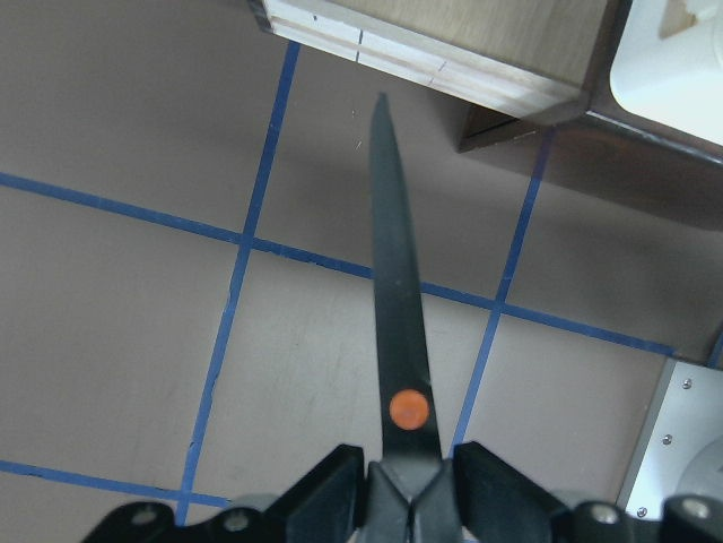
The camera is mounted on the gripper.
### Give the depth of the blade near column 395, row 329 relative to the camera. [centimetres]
16.8cm

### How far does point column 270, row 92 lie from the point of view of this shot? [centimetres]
43.7cm

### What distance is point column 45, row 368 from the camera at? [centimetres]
44.3cm

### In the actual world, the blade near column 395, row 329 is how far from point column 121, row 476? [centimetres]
41.0cm

